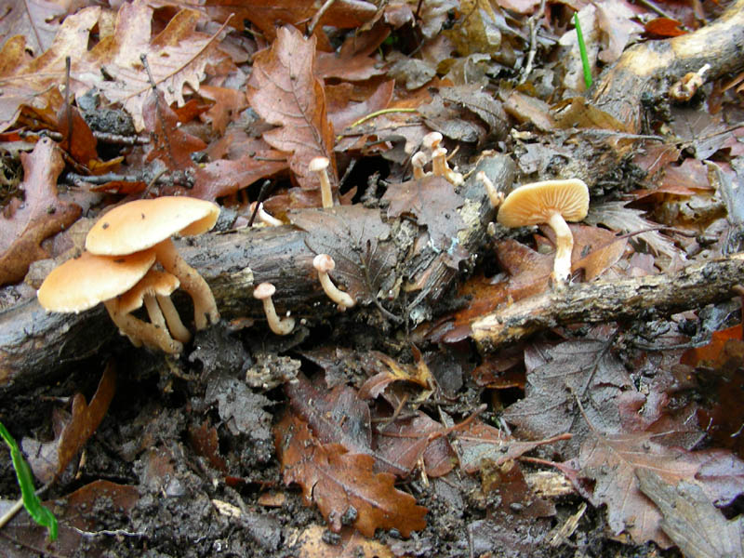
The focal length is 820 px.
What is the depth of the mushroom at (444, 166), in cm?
43.5
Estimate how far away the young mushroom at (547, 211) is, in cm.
38.5
